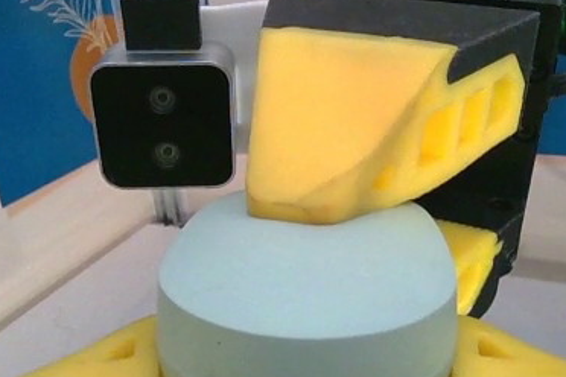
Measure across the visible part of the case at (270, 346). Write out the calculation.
Physical size ≈ 3.5 cm
Edges: (157, 341), (453, 355)
Size in pixels = √((453 − 157)² + (355 − 341)²) = 296 px
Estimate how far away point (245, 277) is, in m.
0.07
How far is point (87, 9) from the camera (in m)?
0.82
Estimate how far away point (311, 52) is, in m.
0.10
